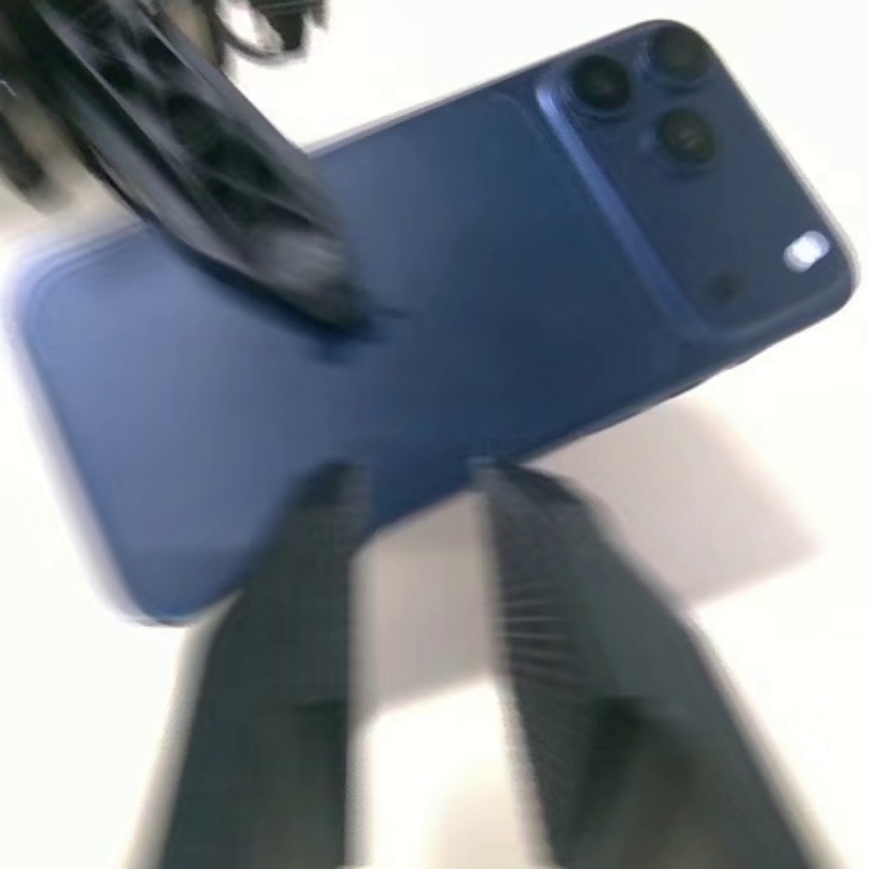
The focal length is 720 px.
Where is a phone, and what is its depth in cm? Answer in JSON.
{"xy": [585, 234], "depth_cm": 12.6}
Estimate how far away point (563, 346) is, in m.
0.12
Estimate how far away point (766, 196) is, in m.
0.13
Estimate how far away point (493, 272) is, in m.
0.12
